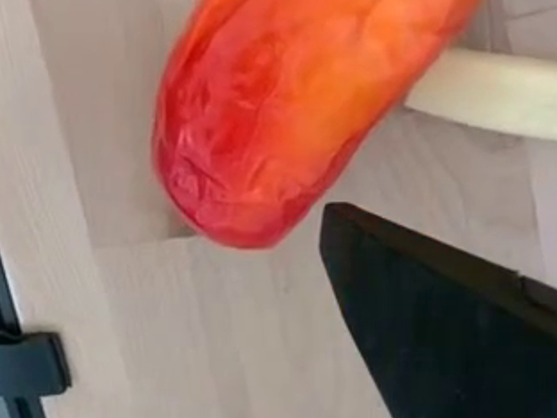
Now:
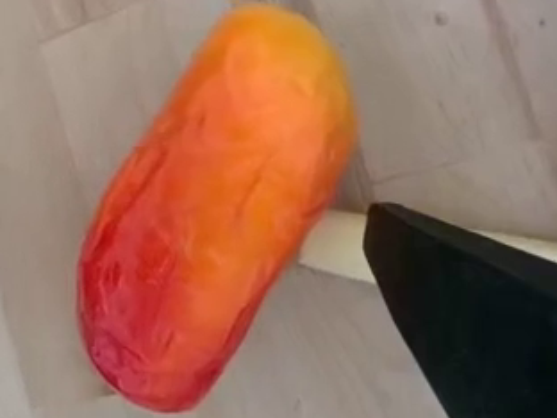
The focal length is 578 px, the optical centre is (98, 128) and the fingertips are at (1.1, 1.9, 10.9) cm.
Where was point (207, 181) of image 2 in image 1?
out of view
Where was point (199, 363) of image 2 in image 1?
[290, 194]
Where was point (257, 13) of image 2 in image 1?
out of view
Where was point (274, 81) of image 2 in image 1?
out of view
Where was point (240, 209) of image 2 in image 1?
[362, 22]
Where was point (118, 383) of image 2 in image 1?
[195, 214]
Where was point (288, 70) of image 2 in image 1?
out of view
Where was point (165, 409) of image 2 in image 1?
[242, 246]
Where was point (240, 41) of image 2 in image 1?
out of view
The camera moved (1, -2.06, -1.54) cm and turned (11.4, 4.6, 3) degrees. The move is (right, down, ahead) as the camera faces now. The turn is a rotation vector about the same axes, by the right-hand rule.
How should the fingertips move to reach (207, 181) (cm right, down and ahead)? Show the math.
Same point in image 1: out of view, so can't triangulate
Estimated depth ≈ 14.6 cm
Right of the camera = (x - centre x) · depth / focal length = (207 - 98) · 14.6 / 578 = 2.8 cm
Down from the camera = (y - centre y) · depth / focal length = (181 - 128) · 14.6 / 578 = 1.3 cm
From the fingertips = (right, down, depth) - fingertips = (2.8, 1.3, 14.6) - (1.1, 1.9, 10.9) = (1.7, -0.6, 3.7) cm
Is that point where the fingertips would close? no
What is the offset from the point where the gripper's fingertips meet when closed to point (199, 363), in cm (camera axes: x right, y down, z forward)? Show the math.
Same point in image 1: (290, 194)
Lens distortion: small
Without the rotation = (290, 194) rotated by (-11.4, -4.6, -3) degrees = (253, 302)
Shift in y = 302 - 363 = -61 px
Pixels from centre = 302 - 128 = 174 px
Depth = (focal length · move down - pixels from centre · move ahead) / shift = (578 · (-2.06) - 174 · (-1.54)) / (-61) = (-1190.68 - (-267.96)) / (-61) = -922.72 / (-61) = 15.1 cm
Right of the camera = (x - centre x) · depth / focal length = (199 - 98) · 15.1 / 578 = 2.6 cm
Down from the camera = (y - centre y) · depth / focal length = (363 - 128) · 15.1 / 578 = 6.1 cm
From the fingertips = (right, down, depth) - fingertips = (2.6, 6.1, 15.1) - (1.1, 1.9, 10.9) = (1.5, 4.2, 4.2) cm
Is that point where the fingertips would close? no
